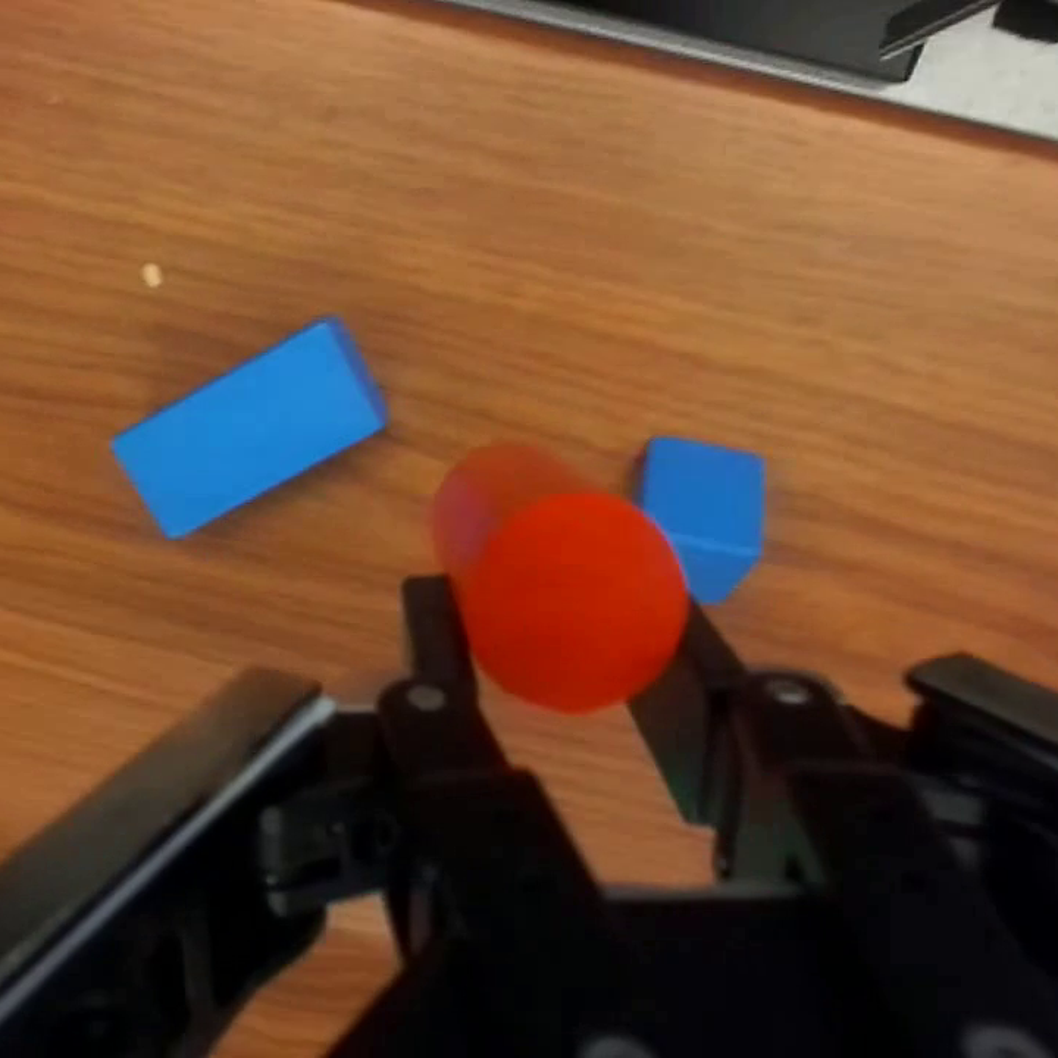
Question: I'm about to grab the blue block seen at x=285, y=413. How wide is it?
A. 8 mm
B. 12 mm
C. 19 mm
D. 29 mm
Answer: D.

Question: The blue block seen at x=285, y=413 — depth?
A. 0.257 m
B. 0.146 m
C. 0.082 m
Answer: A.

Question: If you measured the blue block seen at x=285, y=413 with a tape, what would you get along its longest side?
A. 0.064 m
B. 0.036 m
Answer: A.

